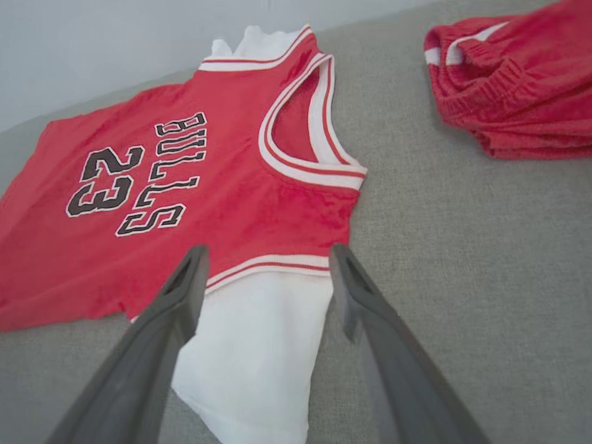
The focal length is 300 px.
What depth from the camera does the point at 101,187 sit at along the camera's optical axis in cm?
29.8

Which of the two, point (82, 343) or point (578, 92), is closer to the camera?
point (578, 92)

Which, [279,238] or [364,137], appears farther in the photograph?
[364,137]

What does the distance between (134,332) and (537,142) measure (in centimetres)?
23.6

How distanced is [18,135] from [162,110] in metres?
0.340

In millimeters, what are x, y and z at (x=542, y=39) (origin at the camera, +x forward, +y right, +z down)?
(212, 173, -128)

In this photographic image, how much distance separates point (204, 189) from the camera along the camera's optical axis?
25.7 centimetres

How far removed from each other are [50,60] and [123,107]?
0.398 m

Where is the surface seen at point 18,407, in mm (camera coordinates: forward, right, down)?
(224, -225, 152)

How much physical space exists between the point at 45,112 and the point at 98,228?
0.646 m

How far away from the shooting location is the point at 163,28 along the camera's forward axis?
20.34 inches

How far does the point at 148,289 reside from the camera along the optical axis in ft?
0.731

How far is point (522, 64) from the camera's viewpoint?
0.657ft

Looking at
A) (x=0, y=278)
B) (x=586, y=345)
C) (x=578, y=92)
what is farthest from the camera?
(x=0, y=278)

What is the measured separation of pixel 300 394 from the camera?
168 millimetres

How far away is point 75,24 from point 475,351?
0.743 m

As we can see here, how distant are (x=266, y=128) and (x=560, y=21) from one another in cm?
23.1

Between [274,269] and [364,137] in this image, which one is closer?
[274,269]

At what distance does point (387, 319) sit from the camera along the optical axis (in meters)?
0.076

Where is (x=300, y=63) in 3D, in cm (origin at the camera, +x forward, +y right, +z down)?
(30.4, 0.5, -16.0)

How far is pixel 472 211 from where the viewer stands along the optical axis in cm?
19.9

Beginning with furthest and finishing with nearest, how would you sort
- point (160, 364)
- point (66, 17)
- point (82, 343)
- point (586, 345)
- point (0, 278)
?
point (66, 17) > point (0, 278) > point (82, 343) > point (586, 345) > point (160, 364)

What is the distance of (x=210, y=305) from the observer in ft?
0.661
